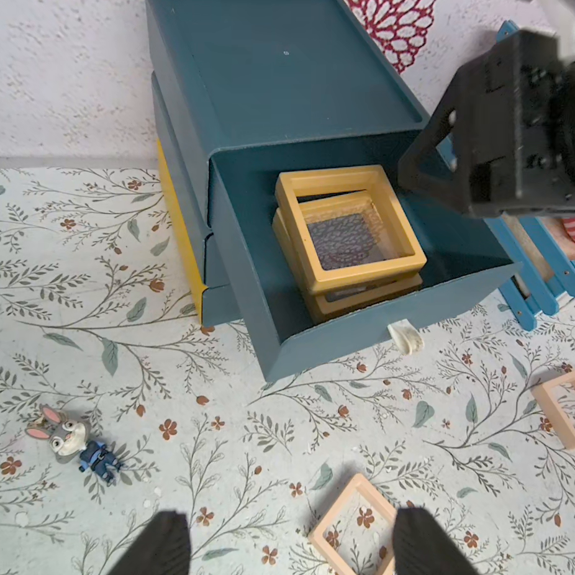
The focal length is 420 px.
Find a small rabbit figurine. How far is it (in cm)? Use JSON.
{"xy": [55, 428], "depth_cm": 34.3}
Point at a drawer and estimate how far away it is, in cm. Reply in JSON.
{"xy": [328, 343], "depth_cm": 25.4}
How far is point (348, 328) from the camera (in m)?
0.247
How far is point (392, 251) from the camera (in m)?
0.330
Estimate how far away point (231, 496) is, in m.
0.367
